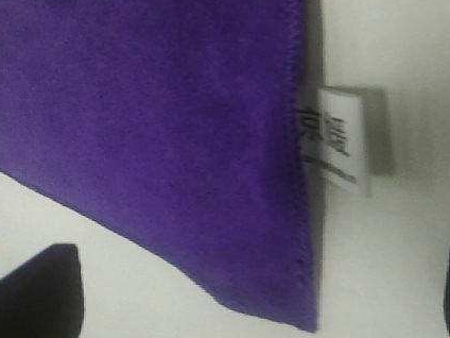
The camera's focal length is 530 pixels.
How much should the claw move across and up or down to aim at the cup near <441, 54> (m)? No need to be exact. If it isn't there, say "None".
None
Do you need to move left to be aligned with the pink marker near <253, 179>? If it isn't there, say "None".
None
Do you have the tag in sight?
Yes.
